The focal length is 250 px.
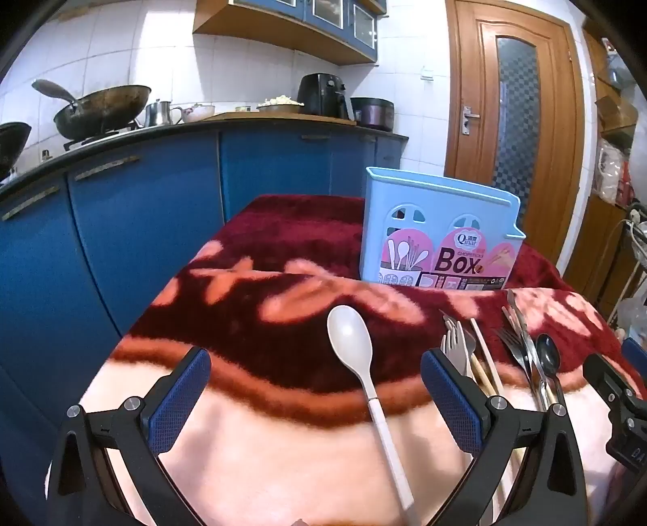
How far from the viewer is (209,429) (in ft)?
0.37

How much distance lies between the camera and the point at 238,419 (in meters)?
0.12

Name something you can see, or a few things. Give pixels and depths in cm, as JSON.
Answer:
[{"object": "blue utensil box", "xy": [437, 231], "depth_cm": 21.0}]

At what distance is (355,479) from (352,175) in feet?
3.61

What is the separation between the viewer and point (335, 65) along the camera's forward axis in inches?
50.09

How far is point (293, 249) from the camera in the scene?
312 millimetres

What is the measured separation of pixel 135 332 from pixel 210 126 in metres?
0.51

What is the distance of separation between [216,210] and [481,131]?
142.2 cm

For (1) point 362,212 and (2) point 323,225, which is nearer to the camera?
(2) point 323,225

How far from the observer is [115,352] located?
14.6cm

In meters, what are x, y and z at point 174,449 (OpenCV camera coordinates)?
(-0.079, 0.095, 0.096)

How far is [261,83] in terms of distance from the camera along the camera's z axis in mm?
976

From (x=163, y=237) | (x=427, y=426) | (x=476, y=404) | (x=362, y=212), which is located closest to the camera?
(x=476, y=404)

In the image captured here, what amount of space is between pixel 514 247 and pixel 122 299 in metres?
0.72

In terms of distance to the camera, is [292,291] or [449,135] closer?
[292,291]

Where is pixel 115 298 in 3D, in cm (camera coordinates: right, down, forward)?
(-46.9, 4.9, 43.7)

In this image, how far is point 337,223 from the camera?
0.38 m

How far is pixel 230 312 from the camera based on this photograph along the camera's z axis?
0.20 m
